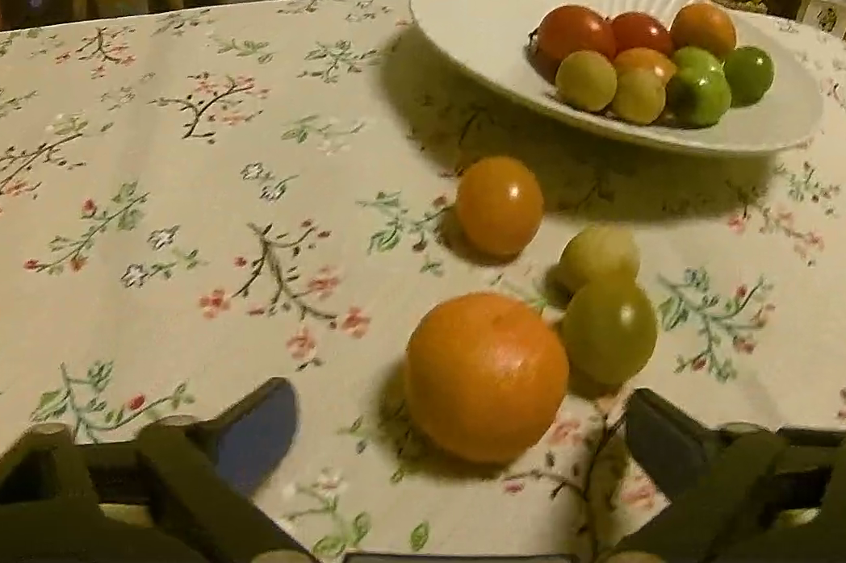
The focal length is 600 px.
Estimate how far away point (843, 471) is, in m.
0.07
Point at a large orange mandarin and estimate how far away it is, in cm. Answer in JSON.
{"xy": [485, 362], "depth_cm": 13.6}
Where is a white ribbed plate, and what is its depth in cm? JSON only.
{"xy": [480, 9], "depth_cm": 29.6}
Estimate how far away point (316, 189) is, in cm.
21.3
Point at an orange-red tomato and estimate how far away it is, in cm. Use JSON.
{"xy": [570, 27], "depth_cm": 27.1}
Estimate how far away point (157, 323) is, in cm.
16.4
